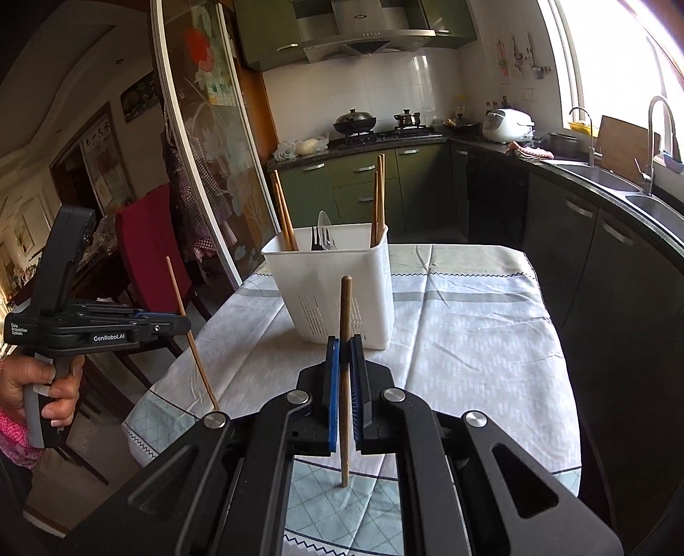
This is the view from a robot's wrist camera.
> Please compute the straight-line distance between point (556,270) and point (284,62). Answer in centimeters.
227 centimeters.
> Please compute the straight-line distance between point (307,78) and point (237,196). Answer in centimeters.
138 centimeters.
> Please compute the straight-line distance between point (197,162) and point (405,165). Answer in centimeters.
133 centimeters.
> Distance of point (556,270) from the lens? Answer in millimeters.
773 millimeters.
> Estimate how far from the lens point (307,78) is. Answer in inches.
68 inches.
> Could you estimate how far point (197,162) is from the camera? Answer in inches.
34 inches.
